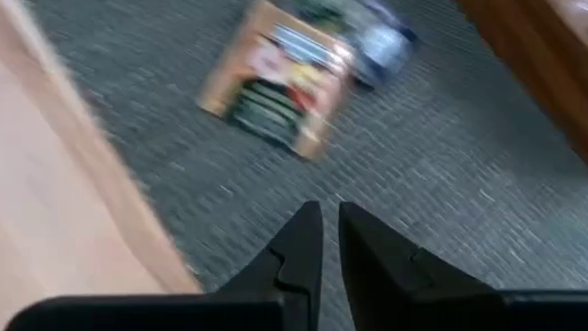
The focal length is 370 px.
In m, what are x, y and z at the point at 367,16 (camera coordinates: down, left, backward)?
(-0.097, -0.048, -0.236)

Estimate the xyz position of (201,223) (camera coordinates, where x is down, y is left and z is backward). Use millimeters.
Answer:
(26, 41, -166)

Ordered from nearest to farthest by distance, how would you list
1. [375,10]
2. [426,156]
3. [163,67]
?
[163,67]
[426,156]
[375,10]

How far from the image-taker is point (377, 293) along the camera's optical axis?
0.073m

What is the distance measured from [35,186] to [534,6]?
0.953ft

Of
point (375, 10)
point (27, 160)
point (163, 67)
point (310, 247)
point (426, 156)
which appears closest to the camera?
point (310, 247)

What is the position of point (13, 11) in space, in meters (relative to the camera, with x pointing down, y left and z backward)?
(-0.072, 0.133, -0.172)

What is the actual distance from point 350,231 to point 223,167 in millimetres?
101

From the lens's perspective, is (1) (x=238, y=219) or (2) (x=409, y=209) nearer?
(1) (x=238, y=219)

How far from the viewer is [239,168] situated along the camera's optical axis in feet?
0.590

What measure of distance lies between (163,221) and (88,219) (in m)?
0.029

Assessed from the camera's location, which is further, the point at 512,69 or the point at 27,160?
the point at 512,69

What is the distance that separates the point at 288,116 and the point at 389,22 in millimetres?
105

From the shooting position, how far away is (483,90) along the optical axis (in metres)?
0.247

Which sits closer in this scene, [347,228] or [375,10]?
[347,228]

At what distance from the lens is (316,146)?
0.196 metres

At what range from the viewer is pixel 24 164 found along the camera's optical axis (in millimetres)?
154

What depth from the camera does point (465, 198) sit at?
0.213 metres

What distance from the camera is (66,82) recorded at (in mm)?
169

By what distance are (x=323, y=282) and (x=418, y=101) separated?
0.125 m

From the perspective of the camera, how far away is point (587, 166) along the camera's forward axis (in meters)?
0.252

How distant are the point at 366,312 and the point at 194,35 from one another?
0.168 metres

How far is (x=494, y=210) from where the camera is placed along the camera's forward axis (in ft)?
0.711
